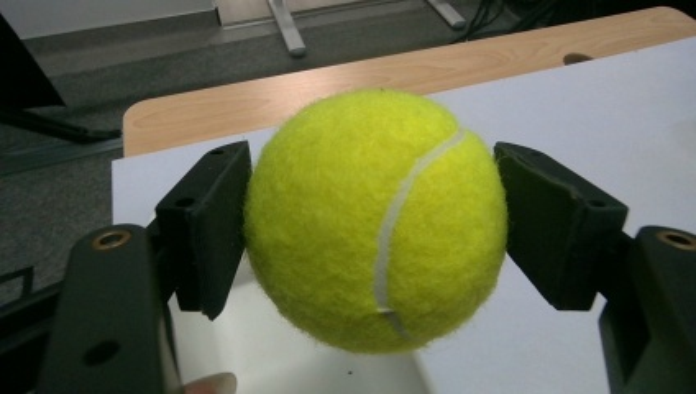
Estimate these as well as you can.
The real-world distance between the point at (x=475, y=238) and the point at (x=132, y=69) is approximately 1704 millimetres.
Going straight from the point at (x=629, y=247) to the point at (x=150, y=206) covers 308 millimetres.
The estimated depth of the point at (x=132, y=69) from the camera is 1422 millimetres.
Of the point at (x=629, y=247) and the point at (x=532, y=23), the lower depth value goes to the point at (x=629, y=247).
